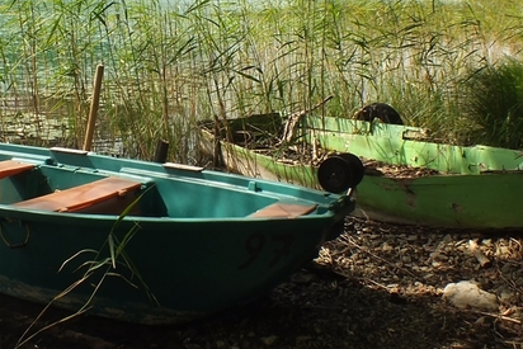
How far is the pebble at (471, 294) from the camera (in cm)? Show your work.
Opposite edges: (442, 294), (498, 300)
True span ≈ 34.3 cm
Span in the image = √((498 − 442)² + (300 − 294)²) = 56 px
Focal length ≈ 770 px
Depth = focal length × true span ÷ span in the image = 770 × 34.3 ÷ 56 = 471.6 cm
